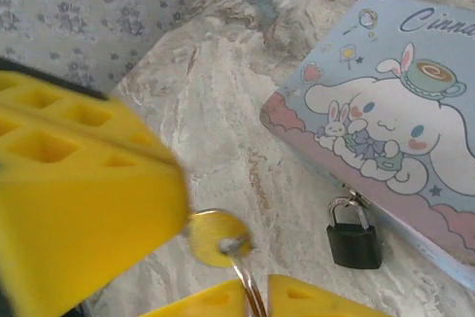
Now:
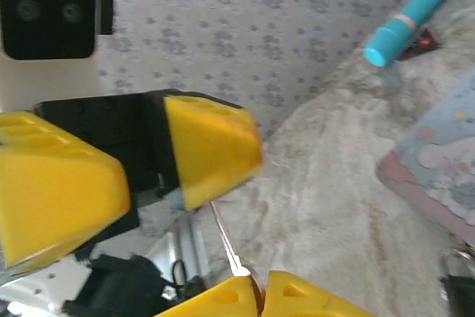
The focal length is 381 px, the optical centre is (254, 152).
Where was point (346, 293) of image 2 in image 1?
hidden
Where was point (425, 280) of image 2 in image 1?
[309, 226]
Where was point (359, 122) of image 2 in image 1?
[232, 55]
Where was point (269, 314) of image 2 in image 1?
on the gripper
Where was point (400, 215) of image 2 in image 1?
[281, 159]
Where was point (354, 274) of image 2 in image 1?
hidden
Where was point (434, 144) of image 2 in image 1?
[323, 85]
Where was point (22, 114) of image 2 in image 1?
moved
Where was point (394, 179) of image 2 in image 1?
[282, 125]
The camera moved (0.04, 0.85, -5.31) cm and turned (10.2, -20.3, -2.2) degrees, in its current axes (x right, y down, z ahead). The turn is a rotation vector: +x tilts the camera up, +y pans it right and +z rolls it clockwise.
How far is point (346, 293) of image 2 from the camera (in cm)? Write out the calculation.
In image 1: hidden, so can't triangulate
Depth ≈ 34.5 cm
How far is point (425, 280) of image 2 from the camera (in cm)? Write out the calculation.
In image 1: (309, 226)
Lens distortion: small
With the camera's turn undone = (309, 226) rotated by (-10.2, 20.3, 2.2) degrees = (464, 321)
Disparity in y = 321 - 280 = 41 px
Pixels from centre = 321 - 152 = 169 px
Depth = (focal length · move down - pixels from centre · move ahead) / disparity = (381 · 0.85 - 169 · (-5.31)) / 41 = (323.85 - (-897.39)) / 41 = 1221.24 / 41 = 29.8 cm
